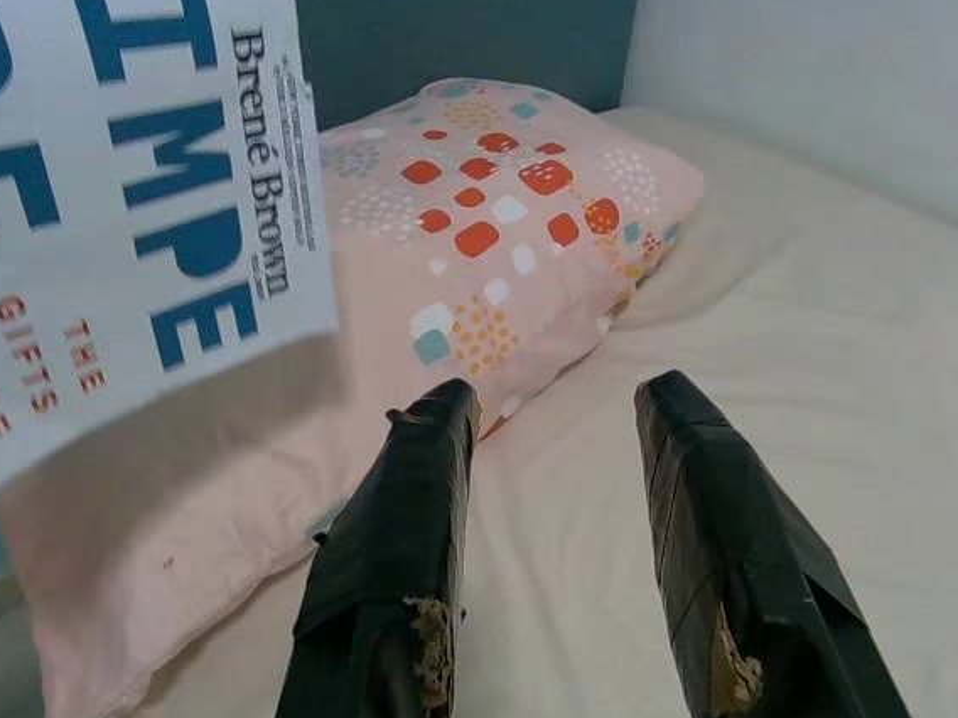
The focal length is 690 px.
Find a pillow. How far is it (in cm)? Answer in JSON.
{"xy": [500, 218], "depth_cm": 50.4}
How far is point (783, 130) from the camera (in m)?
0.851
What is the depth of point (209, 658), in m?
0.382
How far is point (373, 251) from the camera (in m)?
0.461
